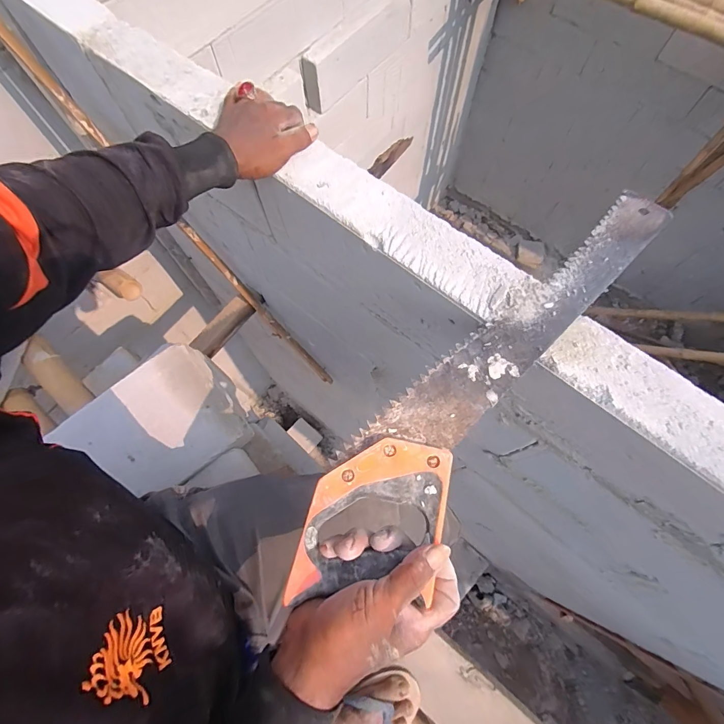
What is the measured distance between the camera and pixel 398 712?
694mm

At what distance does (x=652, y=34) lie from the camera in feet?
5.55

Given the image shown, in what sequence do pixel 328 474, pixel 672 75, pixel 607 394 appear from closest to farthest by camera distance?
pixel 328 474
pixel 607 394
pixel 672 75

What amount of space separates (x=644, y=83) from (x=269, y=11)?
1.81m

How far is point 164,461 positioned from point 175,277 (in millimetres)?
1056

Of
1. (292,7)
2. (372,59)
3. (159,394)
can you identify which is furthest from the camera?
(372,59)

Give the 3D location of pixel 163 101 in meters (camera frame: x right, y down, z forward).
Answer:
(-0.268, -0.352, 0.529)

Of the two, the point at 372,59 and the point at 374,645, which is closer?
the point at 374,645

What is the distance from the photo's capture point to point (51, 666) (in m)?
0.19

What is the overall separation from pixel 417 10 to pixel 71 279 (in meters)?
1.82

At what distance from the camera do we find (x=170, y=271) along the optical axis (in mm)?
1437

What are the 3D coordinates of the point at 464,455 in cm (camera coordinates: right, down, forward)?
(23.4, 21.3, 89.4)

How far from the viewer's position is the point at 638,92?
192.3 centimetres

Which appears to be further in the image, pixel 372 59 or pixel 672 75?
pixel 672 75

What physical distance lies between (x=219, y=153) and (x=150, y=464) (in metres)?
0.46

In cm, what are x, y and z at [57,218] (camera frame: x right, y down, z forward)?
(-26.4, -12.4, 34.1)

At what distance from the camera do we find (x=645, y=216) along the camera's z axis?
17.62 inches

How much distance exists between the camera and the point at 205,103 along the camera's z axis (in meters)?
0.51

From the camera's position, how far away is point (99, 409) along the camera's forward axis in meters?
0.62

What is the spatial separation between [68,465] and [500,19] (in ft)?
8.77

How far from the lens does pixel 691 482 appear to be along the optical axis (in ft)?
1.21

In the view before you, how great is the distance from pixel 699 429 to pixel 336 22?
1.63 meters

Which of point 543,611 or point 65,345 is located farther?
point 543,611
